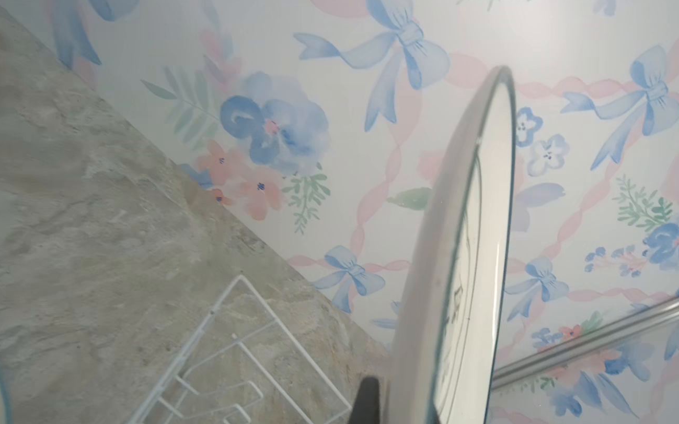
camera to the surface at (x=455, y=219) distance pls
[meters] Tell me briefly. The surface at (x=455, y=219) is at a depth of 0.068 m.
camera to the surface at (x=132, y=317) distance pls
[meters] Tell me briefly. The surface at (x=132, y=317) is at a depth of 0.402 m.
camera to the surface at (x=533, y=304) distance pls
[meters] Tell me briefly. The surface at (x=533, y=304) is at a depth of 0.745 m.
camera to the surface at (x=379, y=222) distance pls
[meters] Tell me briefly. The surface at (x=379, y=222) is at a depth of 0.629 m.
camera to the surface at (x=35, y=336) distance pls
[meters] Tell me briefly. The surface at (x=35, y=336) is at a depth of 0.335 m.
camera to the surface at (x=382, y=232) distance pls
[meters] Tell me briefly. The surface at (x=382, y=232) is at a depth of 0.641 m.
